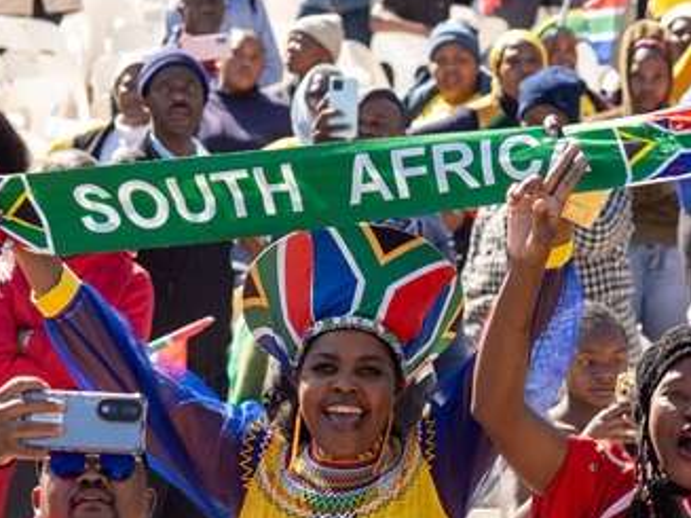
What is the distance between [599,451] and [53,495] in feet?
3.29

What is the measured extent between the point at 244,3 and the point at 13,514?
20.9 ft

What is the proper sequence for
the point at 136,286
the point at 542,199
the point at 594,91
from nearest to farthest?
the point at 542,199 < the point at 136,286 < the point at 594,91

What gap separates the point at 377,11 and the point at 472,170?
12375 mm

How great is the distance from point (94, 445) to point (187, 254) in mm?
4649

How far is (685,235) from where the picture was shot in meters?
9.85

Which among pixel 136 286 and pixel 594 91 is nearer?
pixel 136 286

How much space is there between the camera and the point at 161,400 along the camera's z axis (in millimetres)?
5118

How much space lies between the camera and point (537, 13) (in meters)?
17.7

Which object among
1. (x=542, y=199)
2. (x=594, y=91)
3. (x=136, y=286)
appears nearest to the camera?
(x=542, y=199)

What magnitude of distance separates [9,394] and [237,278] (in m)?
5.14

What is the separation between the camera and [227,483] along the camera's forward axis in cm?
505

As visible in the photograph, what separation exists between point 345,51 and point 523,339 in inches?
398

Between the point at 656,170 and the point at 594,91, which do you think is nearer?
the point at 656,170

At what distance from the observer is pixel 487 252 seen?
8626 mm

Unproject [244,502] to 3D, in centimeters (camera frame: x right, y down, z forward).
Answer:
(-17, 42, 502)

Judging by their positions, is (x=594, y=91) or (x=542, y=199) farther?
(x=594, y=91)

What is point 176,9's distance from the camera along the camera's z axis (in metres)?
13.3

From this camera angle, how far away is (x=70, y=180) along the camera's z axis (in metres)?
4.82

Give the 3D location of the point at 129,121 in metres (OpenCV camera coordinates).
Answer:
(-0.73, -0.46, 9.96)

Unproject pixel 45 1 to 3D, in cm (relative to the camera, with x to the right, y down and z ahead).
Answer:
(-171, -147, 1682)

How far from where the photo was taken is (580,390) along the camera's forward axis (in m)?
7.03

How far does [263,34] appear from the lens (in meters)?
13.7
